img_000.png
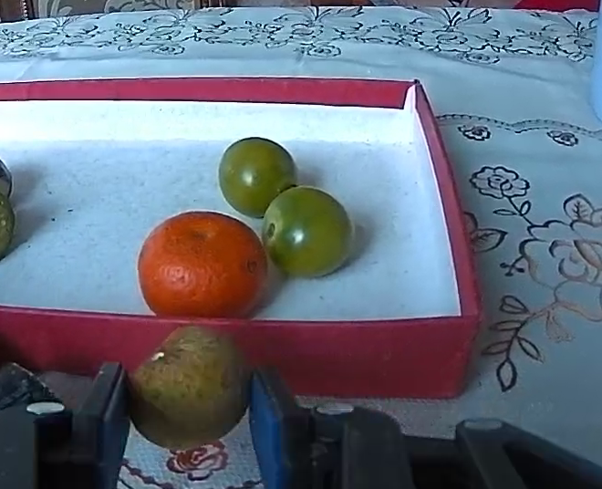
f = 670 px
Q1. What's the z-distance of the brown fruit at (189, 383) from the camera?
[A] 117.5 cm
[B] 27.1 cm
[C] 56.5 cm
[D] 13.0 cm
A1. D

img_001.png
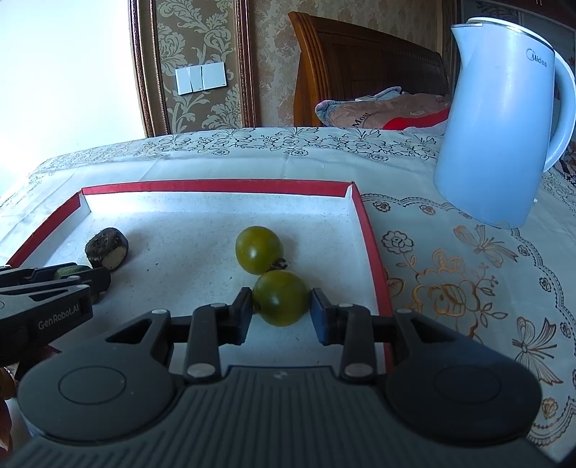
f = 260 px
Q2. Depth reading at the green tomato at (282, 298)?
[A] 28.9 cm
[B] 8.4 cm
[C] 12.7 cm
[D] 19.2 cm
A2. C

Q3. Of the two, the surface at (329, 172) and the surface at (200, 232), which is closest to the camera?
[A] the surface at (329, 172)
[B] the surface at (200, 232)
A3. B

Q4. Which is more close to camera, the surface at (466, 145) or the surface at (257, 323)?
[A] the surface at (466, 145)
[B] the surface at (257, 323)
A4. B

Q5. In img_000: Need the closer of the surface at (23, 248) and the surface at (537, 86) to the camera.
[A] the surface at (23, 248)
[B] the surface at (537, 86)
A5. A

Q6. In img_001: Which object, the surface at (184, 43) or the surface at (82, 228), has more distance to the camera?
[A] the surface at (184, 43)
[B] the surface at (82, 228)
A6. A

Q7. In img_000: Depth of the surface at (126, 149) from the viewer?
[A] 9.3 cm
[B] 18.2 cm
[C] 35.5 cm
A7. C

